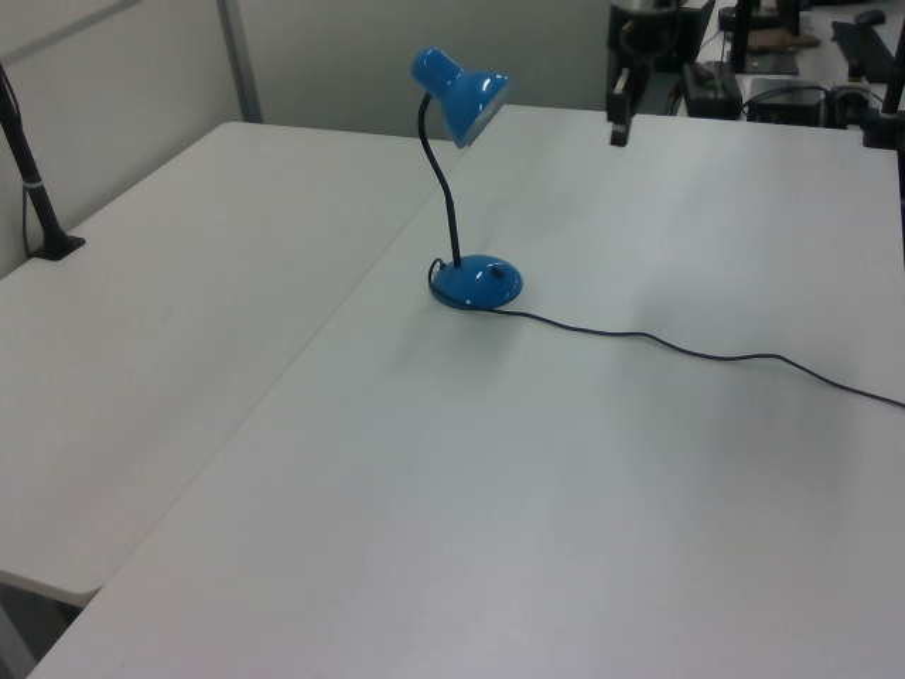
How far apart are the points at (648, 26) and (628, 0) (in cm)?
3.9
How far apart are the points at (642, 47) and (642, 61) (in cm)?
4.7
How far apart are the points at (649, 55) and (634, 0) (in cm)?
7.1
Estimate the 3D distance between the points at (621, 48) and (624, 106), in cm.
6.9
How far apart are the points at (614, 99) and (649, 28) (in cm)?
9.0
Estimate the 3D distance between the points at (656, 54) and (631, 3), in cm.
7.3
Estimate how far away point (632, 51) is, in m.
1.05
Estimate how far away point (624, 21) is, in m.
1.04
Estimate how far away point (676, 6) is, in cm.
102.6
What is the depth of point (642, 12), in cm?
102.7
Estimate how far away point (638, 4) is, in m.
1.01
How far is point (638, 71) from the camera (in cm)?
108.4
